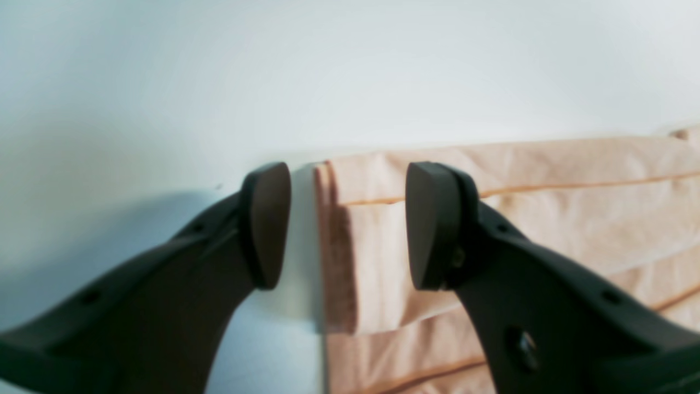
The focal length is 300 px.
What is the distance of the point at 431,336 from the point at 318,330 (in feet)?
0.195

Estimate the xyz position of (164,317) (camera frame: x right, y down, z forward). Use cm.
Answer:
(-4.0, 2.5, 6.2)

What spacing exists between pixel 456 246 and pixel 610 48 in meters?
0.210

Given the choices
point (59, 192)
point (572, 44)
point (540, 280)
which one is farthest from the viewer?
point (572, 44)

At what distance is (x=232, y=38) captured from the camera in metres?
0.155

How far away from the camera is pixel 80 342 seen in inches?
1.81

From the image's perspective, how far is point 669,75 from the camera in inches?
7.91

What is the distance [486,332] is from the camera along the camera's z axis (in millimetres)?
80

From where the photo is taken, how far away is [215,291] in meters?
0.076

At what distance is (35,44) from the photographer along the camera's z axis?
0.141 m

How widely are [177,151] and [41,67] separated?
2.97 inches

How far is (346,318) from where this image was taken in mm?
142

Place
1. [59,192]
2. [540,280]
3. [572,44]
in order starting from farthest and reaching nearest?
[572,44] → [59,192] → [540,280]

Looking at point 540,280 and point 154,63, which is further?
point 154,63

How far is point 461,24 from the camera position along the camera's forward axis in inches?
6.81

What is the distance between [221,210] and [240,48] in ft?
0.358

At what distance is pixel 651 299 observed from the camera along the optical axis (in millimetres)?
186

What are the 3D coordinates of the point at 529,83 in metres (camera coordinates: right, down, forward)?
(0.105, -0.070, 0.179)

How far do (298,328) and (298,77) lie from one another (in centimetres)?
12.9

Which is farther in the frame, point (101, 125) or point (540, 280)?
point (101, 125)

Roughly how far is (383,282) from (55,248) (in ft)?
0.503

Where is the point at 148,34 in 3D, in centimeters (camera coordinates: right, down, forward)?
(-10.5, -8.4, 14.9)
